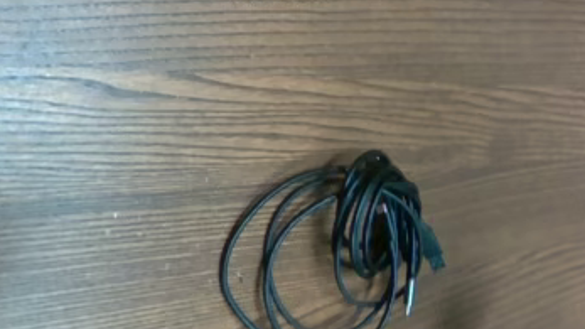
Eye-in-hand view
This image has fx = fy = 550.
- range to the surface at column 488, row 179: 53 centimeters
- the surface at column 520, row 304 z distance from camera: 58 centimeters
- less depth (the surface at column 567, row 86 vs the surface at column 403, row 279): the surface at column 403, row 279
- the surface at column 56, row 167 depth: 29 centimeters
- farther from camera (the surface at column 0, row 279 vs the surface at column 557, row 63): the surface at column 557, row 63
